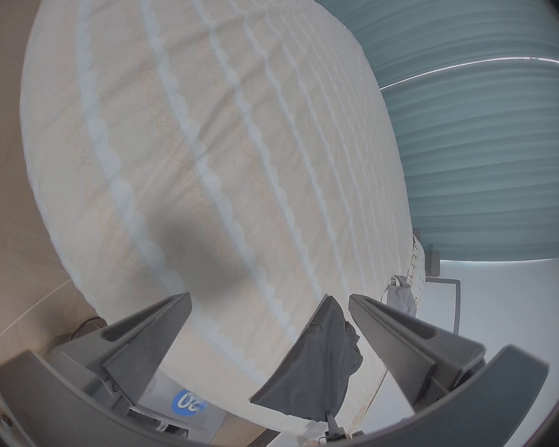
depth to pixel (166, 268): 124 millimeters
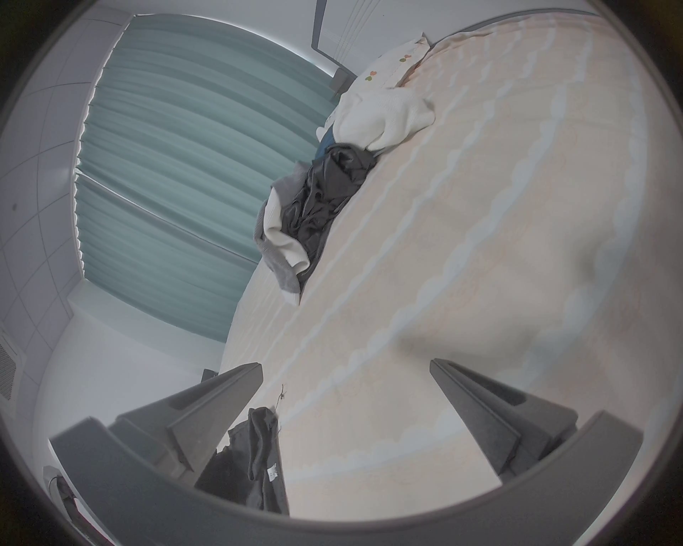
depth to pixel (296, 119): 1099 millimeters
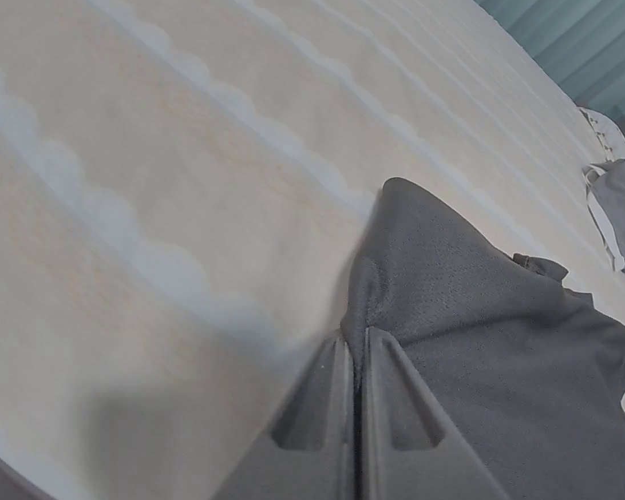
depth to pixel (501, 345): 145 millimeters
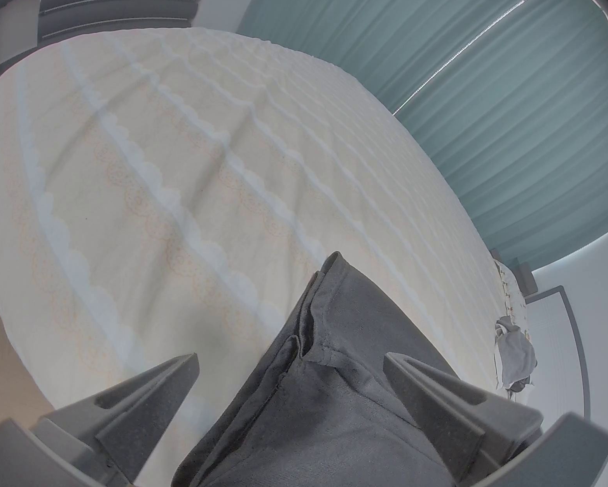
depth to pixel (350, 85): 740 millimeters
